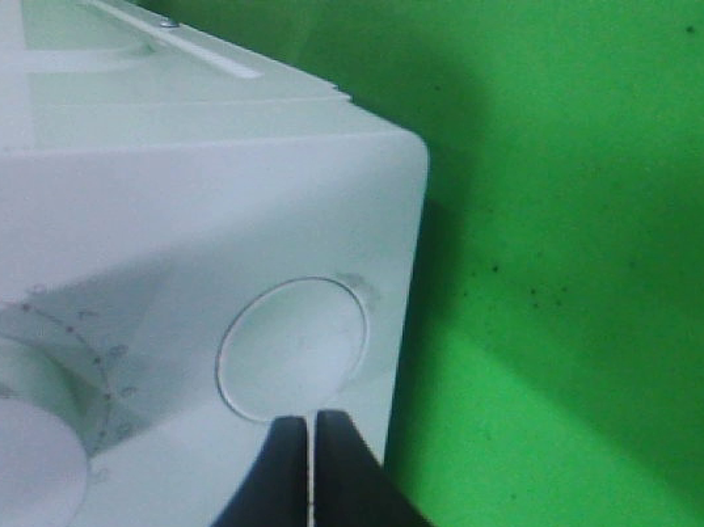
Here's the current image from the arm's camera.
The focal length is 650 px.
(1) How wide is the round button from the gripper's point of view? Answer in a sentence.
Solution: The round button has a width of 3.5 centimeters.
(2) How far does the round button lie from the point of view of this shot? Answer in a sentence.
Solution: In this image, the depth of the round button is roughly 13.4 centimeters.
